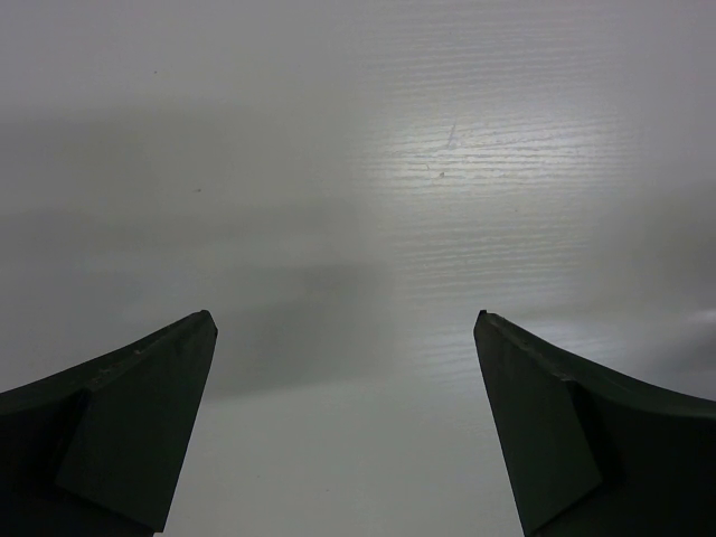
Estimate depth: pixel (280, 308). A rough figure will do. Answer: ~22 centimeters
Which has more distance from the camera: pixel (388, 515) or pixel (450, 135)? Answer: Pixel (388, 515)
Pixel (646, 97) is how far from the camera? A rough figure will do. Answer: ~22 centimeters
How far does pixel (76, 140) lie from the point of view of this shot? A rough figure will do. Answer: ~20 centimeters
